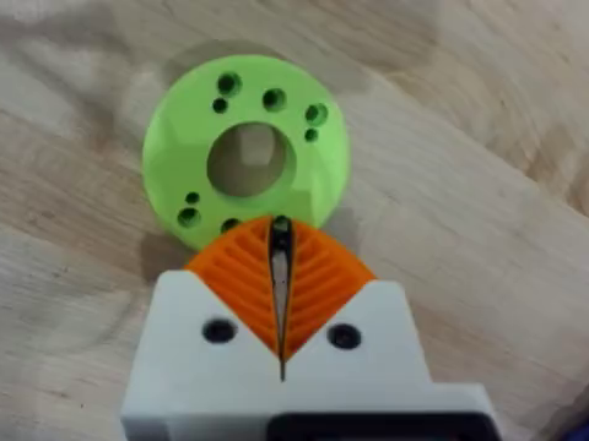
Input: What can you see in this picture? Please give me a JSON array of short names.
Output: ["lime-green disc with holes", "white gripper with orange ribbed fingers", "wooden surface"]
Input: What's the distance to the lime-green disc at 242,91 from the camera position?
Output: 19.1 centimetres.
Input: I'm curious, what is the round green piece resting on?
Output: The round green piece is resting on a light wooden surface.
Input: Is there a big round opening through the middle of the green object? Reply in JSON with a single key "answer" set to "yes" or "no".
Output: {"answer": "yes"}
